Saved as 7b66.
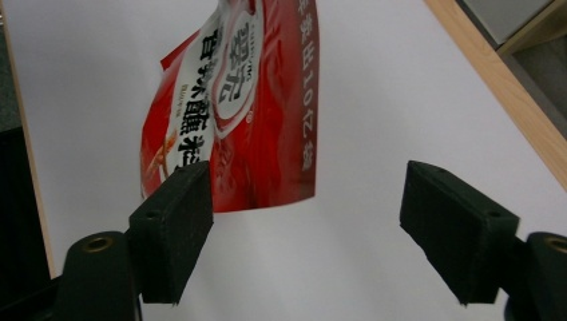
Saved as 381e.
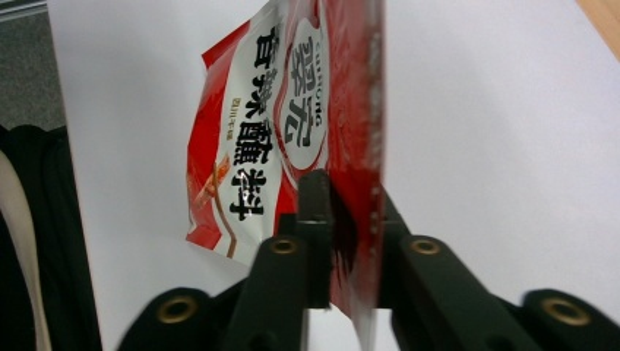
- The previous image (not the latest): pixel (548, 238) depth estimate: 0.063 metres
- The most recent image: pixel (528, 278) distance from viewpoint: 0.243 metres
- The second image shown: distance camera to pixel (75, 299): 0.275 metres
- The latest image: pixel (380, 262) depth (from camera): 0.078 metres
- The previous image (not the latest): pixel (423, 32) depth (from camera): 0.388 metres
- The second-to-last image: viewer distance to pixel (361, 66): 0.348 metres
